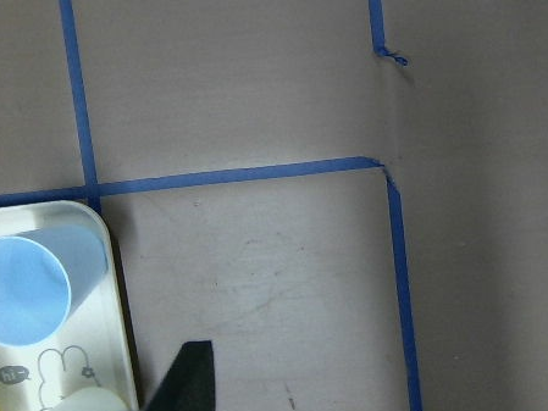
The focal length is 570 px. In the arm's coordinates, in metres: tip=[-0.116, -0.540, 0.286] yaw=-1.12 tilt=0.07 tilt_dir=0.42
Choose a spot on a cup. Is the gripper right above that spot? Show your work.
Cup: pixel (23, 281)
Spot straight below the gripper: (366, 204)
Error right in the picture ≈ -0.265 m
Error up in the picture ≈ -0.051 m
Picture right, in the arm's axes = (cos(yaw), sin(yaw)) = (cos(-1.12), sin(-1.12)) = (0.436, -0.900)
Picture up, in the arm's axes = (-sin(yaw), cos(yaw)) = (0.900, 0.436)
Move = error right × picture right + error up × picture up = -0.265 × (0.436, -0.900) + (-0.051) × (0.900, 0.436) = (-0.161, 0.216) m
Goal = tip + move = (-0.116, -0.540) + (-0.161, 0.216) = (-0.277, -0.324) m
Length of the move = √((-0.161)² + 0.216²) = 0.269 m
Lined up (within 0.02 m)? 0.269 ≥ 0.02, so no
